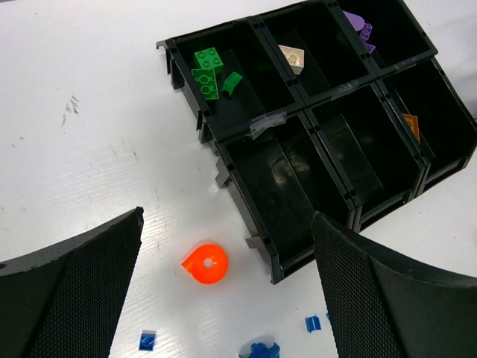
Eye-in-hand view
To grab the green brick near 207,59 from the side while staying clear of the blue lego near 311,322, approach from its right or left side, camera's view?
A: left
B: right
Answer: A
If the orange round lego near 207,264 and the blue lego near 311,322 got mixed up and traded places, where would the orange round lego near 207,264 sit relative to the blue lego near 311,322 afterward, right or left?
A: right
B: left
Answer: A
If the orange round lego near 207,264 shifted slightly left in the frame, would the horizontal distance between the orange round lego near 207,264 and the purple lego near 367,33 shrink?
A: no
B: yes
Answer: A
